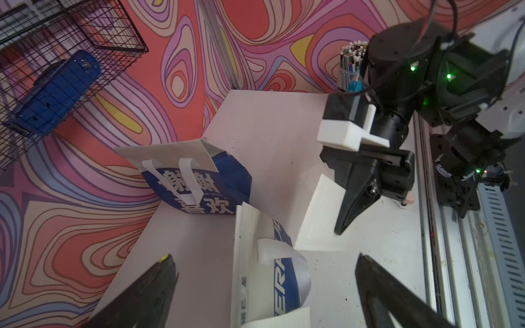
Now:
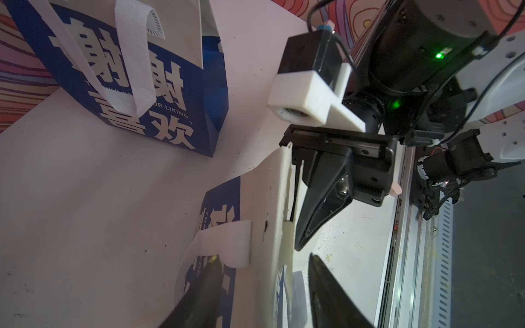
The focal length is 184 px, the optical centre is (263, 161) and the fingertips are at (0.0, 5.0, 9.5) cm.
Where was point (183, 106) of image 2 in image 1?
[218, 191]
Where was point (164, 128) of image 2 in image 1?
[213, 205]
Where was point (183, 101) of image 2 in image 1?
[216, 188]
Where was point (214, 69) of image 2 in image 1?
[228, 164]
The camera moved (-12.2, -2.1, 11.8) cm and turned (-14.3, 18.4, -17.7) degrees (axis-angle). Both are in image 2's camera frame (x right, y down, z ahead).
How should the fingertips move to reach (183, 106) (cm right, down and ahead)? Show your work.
Same point in image 1: (218, 191)
Lens distortion: small
Corrected for the turn = (218, 191) rotated by (14.3, -18.4, 17.7) degrees = (147, 119)
Shift in x = 147 - 183 = -36 px
Pixels from centre = 147 - 263 = -116 px
Depth = (focal length * move right - pixels from centre * move ahead) / shift = (184 * (-12.2) - (-116) * 11.8) / (-36) = (-2244.8 - (-1368.8)) / (-36) = -876 / (-36) = 24.3 cm
Right of the camera ≈ -10.5 cm
Down from the camera ≈ -6.7 cm
From the fingertips = (right, down, depth) - fingertips = (-10.5, -6.7, 24.3) - (0.0, 5.0, 9.5) = (-10.5, -11.7, 14.8) cm
Would the fingertips close on that exact spot? no
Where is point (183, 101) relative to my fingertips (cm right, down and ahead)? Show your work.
Same point in image 1: (216, 188)
Lens distortion: small
Corrected for the turn = (216, 188) rotated by (14.3, -18.4, 17.7) degrees = (145, 114)
Shift in x = 145 - 183 = -38 px
Pixels from centre = 145 - 263 = -118 px
Depth = (focal length * move right - pixels from centre * move ahead) / shift = (184 * (-12.2) - (-118) * 11.8) / (-38) = (-2244.8 - (-1392.4)) / (-38) = -852.4 / (-38) = 22.4 cm
Right of the camera ≈ -9.8 cm
Down from the camera ≈ -6.8 cm
From the fingertips = (right, down, depth) - fingertips = (-9.8, -6.8, 22.4) - (0.0, 5.0, 9.5) = (-9.8, -11.8, 12.9) cm
Would the fingertips close on that exact spot? no
